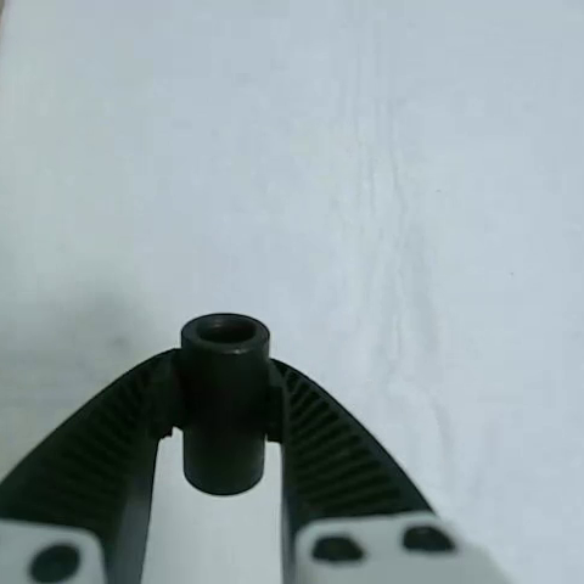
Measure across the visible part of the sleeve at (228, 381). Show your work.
Actual size: about 4.3 cm
Endpoints: (226, 314), (233, 494)
Size in pixels = sqrt((233 - 226)^2 + (494 - 314)^2) = 180 px
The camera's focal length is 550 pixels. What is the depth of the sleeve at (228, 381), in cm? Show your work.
Depth = focal length * actual size / size in pixels = 550 * 4.3 / 180 = 13.1 cm
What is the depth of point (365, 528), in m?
0.079
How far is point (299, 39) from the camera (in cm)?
22.1
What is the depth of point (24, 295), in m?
0.187
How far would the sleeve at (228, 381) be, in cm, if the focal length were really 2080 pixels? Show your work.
Depth = focal length * actual size / size in pixels = 2080 * 4.3 / 180 = 49.7 cm
